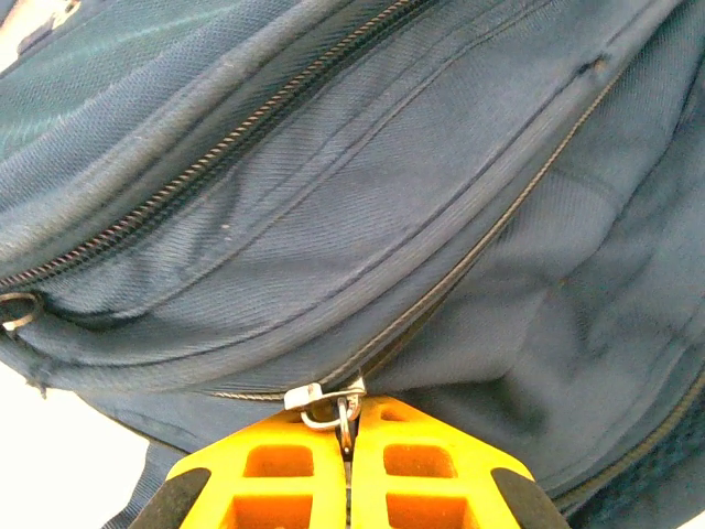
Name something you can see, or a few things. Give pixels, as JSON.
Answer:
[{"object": "bag", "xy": [331, 165]}]

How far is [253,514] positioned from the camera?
61mm

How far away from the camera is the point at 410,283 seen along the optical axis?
8.0 cm

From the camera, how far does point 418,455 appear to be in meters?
0.07

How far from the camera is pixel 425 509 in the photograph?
6.0 centimetres

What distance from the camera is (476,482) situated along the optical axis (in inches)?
2.38

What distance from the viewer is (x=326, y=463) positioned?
6.5 centimetres

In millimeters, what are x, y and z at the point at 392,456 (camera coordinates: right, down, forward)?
(7, 32, 71)

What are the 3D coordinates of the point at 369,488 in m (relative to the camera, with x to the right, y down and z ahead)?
(0.003, 0.031, 0.059)

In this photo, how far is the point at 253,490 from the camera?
5.9cm

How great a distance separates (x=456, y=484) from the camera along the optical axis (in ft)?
0.20
